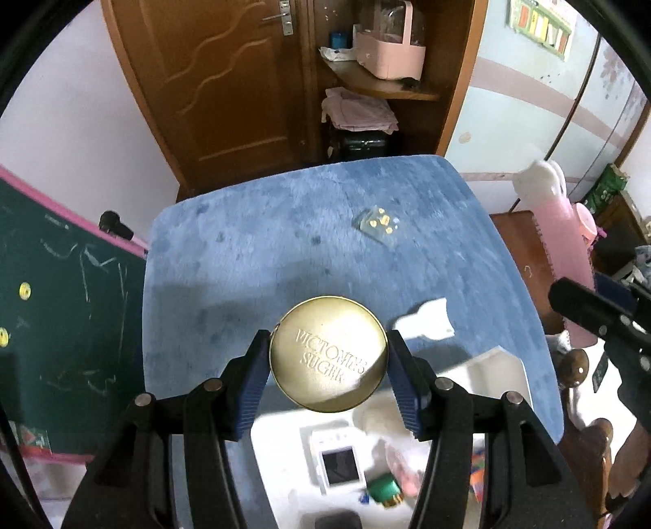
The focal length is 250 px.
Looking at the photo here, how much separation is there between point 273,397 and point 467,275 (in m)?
0.344

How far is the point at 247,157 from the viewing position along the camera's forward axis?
1326 millimetres

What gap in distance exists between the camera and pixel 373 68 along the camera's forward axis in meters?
0.627

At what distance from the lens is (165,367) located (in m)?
0.307

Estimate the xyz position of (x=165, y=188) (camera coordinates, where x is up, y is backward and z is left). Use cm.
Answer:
(47.5, -114.3, 90.9)

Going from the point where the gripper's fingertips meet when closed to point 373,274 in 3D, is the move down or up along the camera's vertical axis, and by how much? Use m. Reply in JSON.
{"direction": "up", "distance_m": 0.032}

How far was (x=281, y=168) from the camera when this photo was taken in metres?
1.455

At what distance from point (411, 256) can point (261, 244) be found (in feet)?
0.795

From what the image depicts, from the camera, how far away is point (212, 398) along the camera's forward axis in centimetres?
6.6

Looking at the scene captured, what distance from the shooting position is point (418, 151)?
86.6cm

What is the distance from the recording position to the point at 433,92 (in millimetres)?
610

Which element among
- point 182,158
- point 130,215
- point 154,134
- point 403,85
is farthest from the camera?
point 182,158

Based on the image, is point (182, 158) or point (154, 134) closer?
point (154, 134)

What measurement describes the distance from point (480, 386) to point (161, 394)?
0.474 m

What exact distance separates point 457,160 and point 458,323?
31.23 inches

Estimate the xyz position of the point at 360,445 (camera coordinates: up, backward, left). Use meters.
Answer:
(-0.221, -0.262, -0.043)

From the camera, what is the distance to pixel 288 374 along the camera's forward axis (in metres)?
0.103

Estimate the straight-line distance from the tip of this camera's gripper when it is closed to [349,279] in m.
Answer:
0.239

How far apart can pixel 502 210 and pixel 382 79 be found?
1108 mm

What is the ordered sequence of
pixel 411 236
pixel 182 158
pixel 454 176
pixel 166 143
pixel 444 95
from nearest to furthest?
1. pixel 411 236
2. pixel 454 176
3. pixel 444 95
4. pixel 166 143
5. pixel 182 158

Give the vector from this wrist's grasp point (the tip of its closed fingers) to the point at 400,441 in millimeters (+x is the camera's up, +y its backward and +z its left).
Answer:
(-185, -131, -97)

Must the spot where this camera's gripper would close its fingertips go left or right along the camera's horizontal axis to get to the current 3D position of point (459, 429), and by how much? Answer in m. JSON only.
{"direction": "right", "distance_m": 0.036}

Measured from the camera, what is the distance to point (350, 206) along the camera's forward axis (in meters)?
0.426

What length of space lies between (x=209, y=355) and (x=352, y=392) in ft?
0.951

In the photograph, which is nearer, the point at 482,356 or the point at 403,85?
the point at 482,356

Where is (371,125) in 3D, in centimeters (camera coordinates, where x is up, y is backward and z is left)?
(60.2, -89.3, -18.4)

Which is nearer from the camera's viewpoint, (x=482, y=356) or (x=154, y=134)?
(x=482, y=356)
